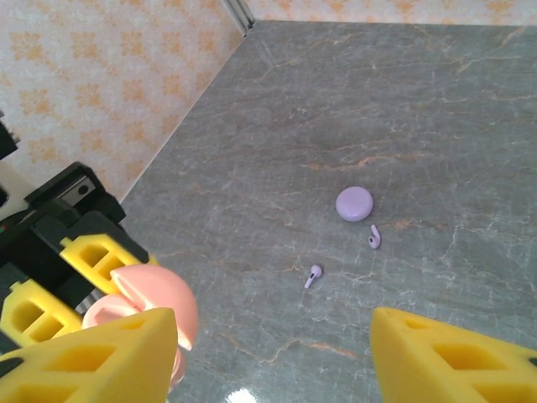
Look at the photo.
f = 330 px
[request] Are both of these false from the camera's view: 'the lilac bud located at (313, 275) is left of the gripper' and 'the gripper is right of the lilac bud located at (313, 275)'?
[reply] yes
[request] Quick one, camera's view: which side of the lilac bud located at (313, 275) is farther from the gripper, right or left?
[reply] right
